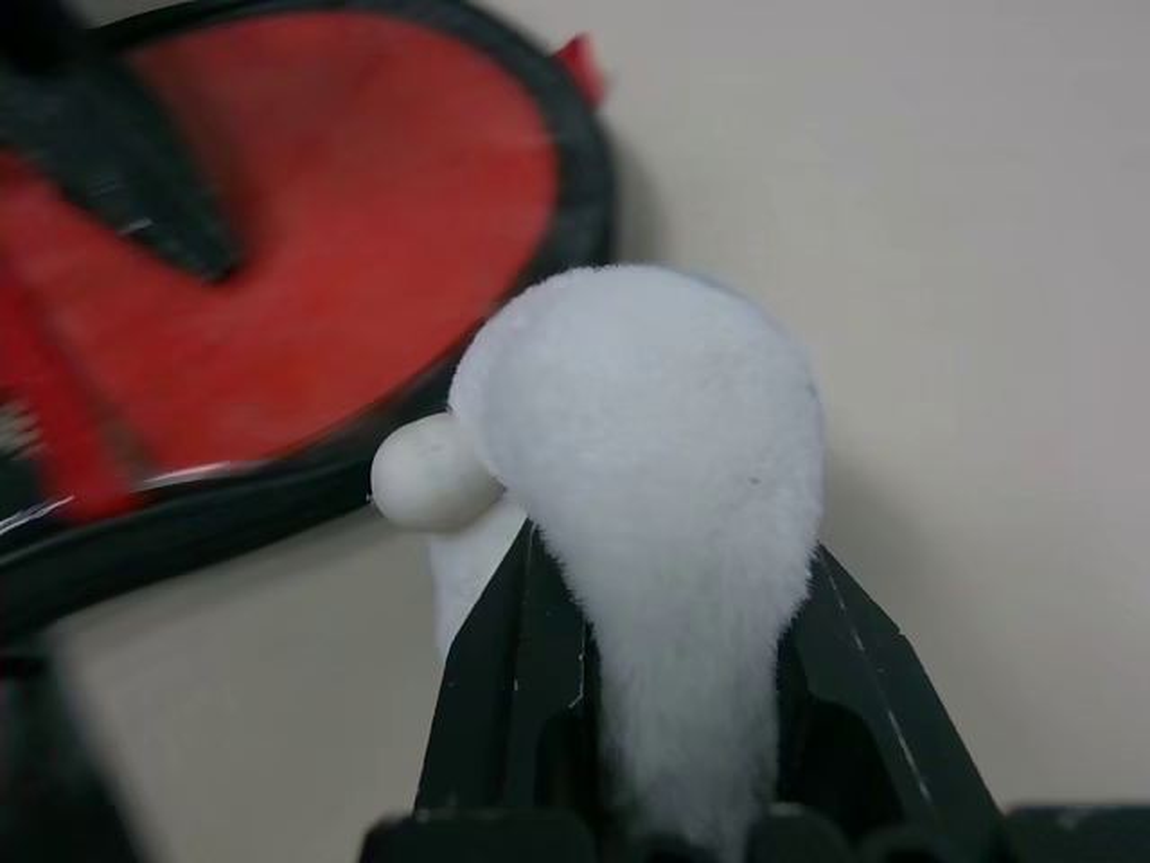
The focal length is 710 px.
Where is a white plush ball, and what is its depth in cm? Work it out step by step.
Location: (433, 486)
Endpoints: (395, 431), (459, 527)
Apparent span = sqrt((459 - 395)**2 + (527 - 431)**2) = 115 px
True span ~ 1.6 cm
Depth = focal length * true span / apparent span = 710 * 1.6 / 115 = 9.9 cm
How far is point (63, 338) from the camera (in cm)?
15.9
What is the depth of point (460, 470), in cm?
9.3
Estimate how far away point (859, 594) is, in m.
0.069
